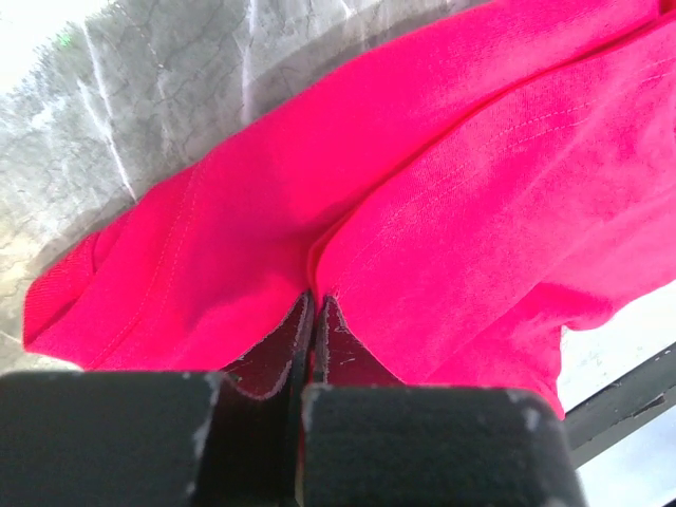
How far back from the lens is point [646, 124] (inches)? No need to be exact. 7 inches.
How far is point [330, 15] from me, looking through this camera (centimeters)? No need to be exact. 13 centimeters.
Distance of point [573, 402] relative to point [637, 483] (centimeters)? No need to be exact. 34 centimeters.
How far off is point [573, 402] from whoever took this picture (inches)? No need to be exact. 14 inches.
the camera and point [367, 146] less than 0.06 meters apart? No.
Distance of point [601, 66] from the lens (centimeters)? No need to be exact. 15 centimeters.
